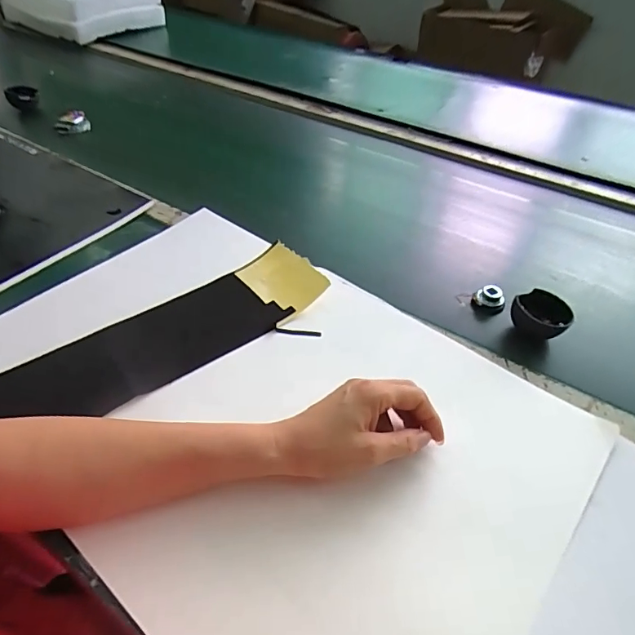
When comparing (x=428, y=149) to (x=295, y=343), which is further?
(x=428, y=149)

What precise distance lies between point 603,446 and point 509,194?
46.4 centimetres

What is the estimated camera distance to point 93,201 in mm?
694

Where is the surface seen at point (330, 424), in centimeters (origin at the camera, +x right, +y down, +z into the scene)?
(0.9, 8.2, 35.1)

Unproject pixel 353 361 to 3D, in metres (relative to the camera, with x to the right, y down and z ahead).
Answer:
(0.037, 0.047, 0.495)

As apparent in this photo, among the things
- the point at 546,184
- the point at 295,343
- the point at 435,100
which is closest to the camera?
the point at 295,343

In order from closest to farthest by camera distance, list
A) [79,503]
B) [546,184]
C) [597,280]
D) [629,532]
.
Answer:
[79,503] < [629,532] < [597,280] < [546,184]

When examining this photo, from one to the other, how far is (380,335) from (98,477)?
0.30 meters

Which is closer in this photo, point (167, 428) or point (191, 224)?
point (167, 428)

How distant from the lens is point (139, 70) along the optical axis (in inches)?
49.93

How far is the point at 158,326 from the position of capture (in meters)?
0.50

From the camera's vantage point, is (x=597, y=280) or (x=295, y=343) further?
(x=597, y=280)

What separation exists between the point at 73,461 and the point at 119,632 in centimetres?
16.2

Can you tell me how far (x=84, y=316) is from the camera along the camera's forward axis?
1.954 feet

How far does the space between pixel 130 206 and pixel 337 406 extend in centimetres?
49.2

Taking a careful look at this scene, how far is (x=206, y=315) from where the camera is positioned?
0.52 m

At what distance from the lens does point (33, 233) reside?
64.6 centimetres

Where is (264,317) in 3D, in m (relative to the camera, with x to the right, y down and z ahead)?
(-0.058, 0.000, 0.510)

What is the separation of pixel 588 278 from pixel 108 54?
1.39 metres

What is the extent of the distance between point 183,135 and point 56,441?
29.95 inches

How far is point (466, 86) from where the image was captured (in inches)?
44.20

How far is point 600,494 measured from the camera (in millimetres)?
379

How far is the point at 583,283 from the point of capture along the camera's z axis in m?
0.59
